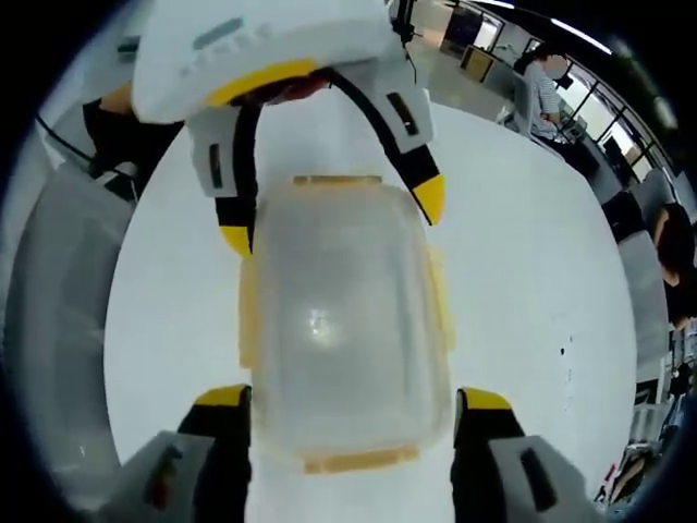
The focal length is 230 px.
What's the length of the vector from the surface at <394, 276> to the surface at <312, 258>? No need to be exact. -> 6 centimeters
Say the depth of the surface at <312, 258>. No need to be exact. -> 16 centimeters
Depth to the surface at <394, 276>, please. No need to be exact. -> 16 centimeters
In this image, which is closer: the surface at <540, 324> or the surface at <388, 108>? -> the surface at <388, 108>
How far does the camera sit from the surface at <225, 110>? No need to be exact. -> 8 centimeters
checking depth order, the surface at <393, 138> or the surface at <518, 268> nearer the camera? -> the surface at <393, 138>
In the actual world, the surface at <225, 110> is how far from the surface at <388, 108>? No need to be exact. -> 8 centimeters
